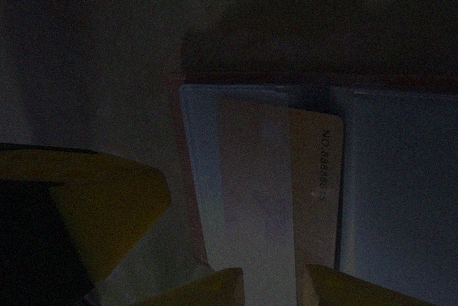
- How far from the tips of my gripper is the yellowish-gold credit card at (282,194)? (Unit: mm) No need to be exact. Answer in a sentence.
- The gap between the jaw tips and the yellowish-gold credit card at (282,194) is about 36 millimeters.
